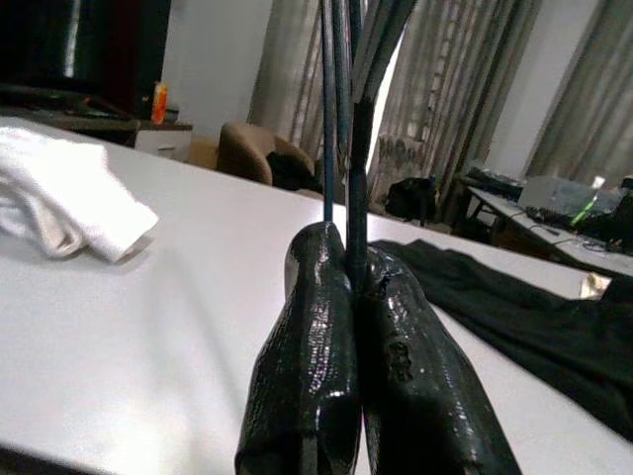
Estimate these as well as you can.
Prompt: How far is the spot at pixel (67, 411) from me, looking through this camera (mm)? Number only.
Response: 205

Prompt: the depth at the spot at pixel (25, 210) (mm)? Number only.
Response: 352

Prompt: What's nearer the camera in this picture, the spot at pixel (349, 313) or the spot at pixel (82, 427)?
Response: spot at pixel (349, 313)

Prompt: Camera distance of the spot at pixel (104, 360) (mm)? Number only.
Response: 243

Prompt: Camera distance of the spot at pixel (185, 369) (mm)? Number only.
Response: 256

